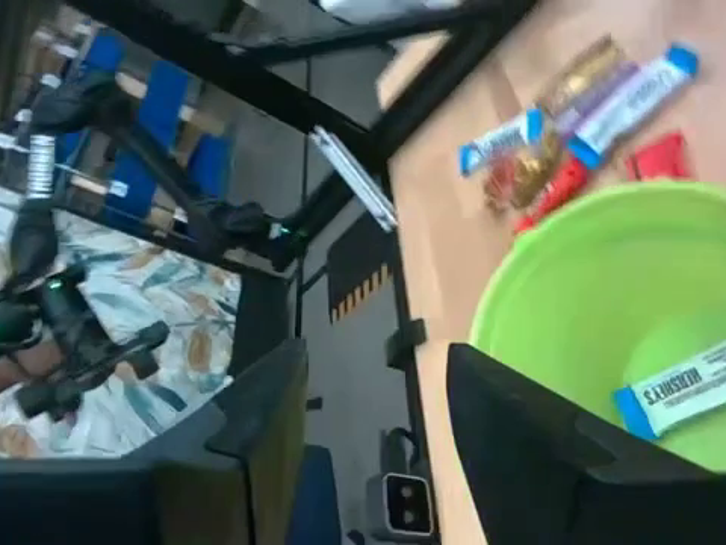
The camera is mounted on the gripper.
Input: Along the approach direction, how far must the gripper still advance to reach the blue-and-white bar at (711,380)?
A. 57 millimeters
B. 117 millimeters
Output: B
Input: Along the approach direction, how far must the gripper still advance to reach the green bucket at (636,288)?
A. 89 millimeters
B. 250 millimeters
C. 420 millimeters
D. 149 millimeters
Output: D
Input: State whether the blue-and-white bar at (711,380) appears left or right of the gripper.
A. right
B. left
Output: A
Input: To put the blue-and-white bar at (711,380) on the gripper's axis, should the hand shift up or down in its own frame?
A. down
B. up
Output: A
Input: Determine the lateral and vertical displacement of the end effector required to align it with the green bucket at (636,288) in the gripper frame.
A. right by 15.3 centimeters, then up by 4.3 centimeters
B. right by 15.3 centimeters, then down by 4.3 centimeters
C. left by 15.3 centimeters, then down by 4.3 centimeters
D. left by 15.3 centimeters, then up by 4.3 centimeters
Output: B
